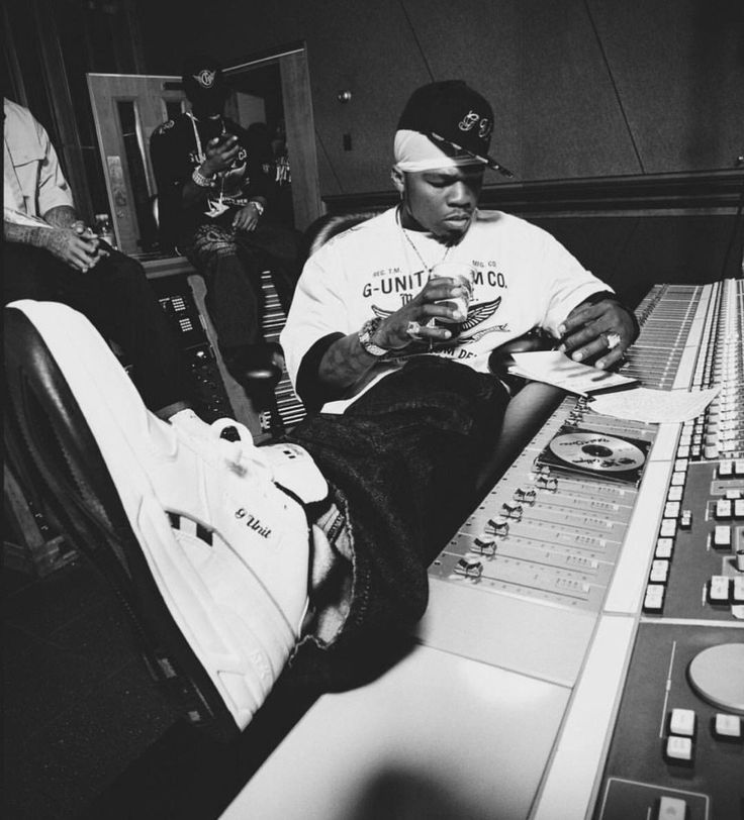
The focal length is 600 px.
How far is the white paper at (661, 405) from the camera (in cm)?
102.8
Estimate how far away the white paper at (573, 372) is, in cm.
125.5
